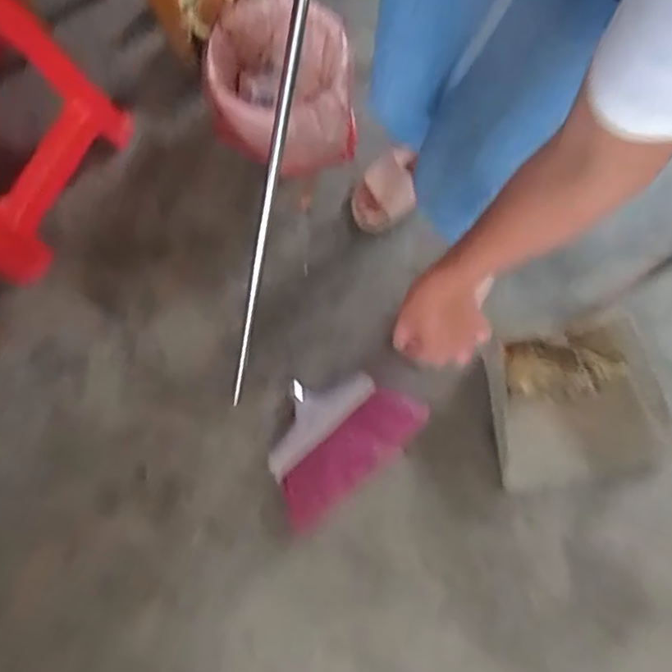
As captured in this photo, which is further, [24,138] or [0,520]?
[24,138]

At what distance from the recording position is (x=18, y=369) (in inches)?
43.89

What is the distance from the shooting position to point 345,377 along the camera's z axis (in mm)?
1080

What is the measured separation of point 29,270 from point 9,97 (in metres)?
0.421

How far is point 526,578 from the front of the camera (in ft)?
3.328

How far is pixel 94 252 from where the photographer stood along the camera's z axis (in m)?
1.160

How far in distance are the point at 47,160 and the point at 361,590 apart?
92.5cm

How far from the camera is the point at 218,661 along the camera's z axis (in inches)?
40.10

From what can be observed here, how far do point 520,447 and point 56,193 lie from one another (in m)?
0.961

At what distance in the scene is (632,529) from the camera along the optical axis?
1.042 meters

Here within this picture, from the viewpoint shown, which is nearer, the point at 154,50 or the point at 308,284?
the point at 308,284

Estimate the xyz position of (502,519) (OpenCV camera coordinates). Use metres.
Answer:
(0.283, 0.311, 1.042)

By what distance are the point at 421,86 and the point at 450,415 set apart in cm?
57.5

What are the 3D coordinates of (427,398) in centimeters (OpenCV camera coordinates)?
(16.1, 10.9, 106.3)

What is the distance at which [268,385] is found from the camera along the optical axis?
109.9 centimetres

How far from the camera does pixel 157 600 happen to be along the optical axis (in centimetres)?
103.1

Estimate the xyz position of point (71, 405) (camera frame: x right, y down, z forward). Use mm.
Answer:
(-480, 126, 1084)

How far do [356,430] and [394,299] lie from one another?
0.833 feet

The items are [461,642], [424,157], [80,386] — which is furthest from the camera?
[80,386]

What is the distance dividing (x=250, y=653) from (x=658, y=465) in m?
0.769

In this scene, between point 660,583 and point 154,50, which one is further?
point 154,50

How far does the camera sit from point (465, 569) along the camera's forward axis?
1.023m

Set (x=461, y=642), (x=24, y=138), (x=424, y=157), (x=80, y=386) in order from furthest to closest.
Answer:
(x=24, y=138) → (x=80, y=386) → (x=461, y=642) → (x=424, y=157)
